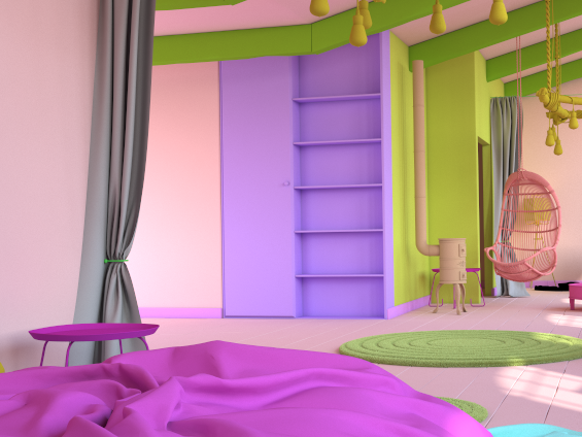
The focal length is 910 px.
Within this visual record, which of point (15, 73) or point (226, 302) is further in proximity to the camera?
point (226, 302)

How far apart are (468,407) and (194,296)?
6083mm

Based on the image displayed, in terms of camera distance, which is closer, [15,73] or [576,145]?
[15,73]

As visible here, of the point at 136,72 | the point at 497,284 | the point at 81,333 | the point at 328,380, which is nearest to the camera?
the point at 328,380

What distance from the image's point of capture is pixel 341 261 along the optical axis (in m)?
9.81

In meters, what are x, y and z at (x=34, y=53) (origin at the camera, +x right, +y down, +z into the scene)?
(-1.30, -0.84, 4.81)

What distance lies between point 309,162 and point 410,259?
1.67 meters

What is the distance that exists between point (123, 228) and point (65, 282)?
45 centimetres

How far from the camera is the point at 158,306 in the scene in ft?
33.8

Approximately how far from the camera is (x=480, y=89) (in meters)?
11.7

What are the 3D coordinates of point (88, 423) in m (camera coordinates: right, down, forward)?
(-0.46, 0.47, 2.13)

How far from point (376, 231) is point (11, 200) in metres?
5.56

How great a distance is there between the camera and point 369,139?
9.48 metres

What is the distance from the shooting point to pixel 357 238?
384 inches

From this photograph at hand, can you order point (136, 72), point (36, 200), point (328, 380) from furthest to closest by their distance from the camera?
point (136, 72) > point (36, 200) > point (328, 380)

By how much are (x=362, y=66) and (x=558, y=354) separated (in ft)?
15.1

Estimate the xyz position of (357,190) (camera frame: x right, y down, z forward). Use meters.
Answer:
(0.72, -0.30, 9.76)

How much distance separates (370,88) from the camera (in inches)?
383

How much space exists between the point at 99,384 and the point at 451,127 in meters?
9.01

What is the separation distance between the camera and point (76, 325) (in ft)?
15.4

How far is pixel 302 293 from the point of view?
9.96m

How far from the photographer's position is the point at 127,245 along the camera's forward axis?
17.4 feet

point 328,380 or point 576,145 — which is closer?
point 328,380
